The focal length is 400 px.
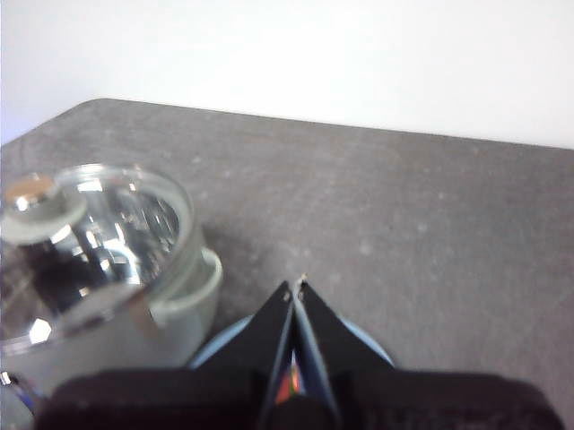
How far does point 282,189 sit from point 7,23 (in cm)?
83.4

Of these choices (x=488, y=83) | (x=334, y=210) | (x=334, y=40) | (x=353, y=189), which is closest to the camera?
(x=334, y=210)

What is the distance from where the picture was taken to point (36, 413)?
29.9cm

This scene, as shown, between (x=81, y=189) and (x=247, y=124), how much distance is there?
44.7 cm

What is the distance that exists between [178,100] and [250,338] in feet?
3.00

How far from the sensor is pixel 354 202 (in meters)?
0.60

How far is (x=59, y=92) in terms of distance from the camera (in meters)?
1.02

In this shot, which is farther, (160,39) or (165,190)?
(160,39)

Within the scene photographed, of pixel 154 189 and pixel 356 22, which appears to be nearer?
pixel 154 189

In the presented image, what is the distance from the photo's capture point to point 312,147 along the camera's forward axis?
0.73 meters

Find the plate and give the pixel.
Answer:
(220, 344)

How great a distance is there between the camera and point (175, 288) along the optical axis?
329mm

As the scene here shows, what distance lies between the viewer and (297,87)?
2.614ft

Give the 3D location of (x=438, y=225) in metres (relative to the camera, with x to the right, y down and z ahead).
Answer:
(0.193, 0.015, 0.543)

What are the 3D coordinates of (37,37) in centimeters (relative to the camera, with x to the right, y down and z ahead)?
(-59.9, -41.3, 94.2)

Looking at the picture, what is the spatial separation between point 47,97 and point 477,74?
3.304 ft

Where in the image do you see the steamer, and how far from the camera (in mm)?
(100,279), 466 mm

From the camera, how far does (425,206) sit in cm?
57.7

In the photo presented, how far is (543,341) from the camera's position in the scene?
1.306 ft
